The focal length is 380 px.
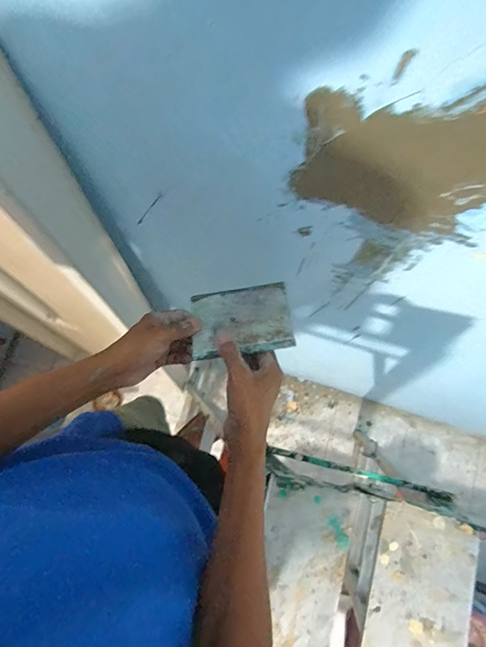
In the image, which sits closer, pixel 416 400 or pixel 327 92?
pixel 327 92

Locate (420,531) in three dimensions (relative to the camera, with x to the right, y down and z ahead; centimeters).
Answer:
(20.1, 23.6, 42.9)

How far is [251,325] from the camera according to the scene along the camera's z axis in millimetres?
449

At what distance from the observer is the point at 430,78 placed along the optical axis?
11.23 inches

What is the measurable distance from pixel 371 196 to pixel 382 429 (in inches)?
76.50

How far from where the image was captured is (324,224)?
0.52 m

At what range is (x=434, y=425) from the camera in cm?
217.2

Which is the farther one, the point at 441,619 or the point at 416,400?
the point at 416,400

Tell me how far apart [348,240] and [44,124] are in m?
0.43

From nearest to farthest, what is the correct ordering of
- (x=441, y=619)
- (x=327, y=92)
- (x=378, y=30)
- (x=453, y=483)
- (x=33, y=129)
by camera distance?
(x=378, y=30) → (x=327, y=92) → (x=441, y=619) → (x=33, y=129) → (x=453, y=483)

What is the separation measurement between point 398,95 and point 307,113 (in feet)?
0.26

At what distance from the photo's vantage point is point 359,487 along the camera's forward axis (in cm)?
43.8

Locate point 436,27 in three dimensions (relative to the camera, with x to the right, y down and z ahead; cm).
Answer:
(12.9, -19.8, 25.4)

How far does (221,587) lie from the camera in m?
0.35

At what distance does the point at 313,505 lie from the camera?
1.426ft

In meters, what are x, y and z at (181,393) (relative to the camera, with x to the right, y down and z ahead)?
(-0.348, 0.396, 2.139)

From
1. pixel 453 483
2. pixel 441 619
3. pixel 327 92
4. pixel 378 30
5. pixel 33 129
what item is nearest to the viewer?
pixel 378 30

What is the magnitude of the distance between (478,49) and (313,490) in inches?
16.79

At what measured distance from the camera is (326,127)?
35.8 cm

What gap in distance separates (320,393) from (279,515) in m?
1.77

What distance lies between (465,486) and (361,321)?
1814 mm

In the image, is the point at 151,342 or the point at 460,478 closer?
the point at 151,342

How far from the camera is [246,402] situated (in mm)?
389
